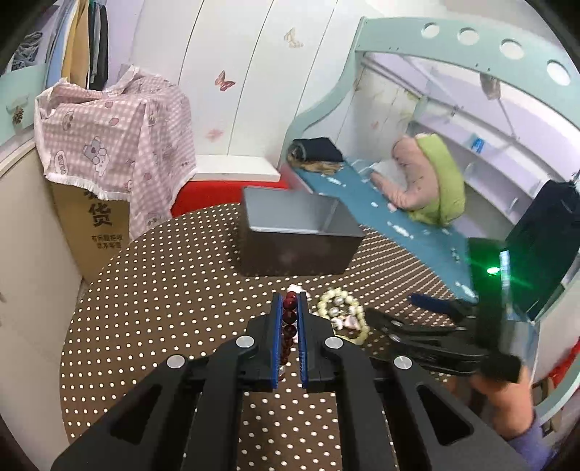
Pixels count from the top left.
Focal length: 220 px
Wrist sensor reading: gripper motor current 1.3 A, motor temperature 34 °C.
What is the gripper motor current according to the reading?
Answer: The gripper motor current is 1.3 A.
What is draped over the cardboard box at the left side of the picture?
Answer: It is a pink and white checked cloth with a pale trim.
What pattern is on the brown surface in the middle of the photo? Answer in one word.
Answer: Dots
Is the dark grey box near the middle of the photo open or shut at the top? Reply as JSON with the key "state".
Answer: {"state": "open"}
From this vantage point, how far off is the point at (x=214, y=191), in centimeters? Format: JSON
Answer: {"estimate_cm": 114.8}
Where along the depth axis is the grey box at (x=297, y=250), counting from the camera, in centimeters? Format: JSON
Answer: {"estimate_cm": 24.8}
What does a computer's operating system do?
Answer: It manages the computer's hardware and lets other programs run on it.
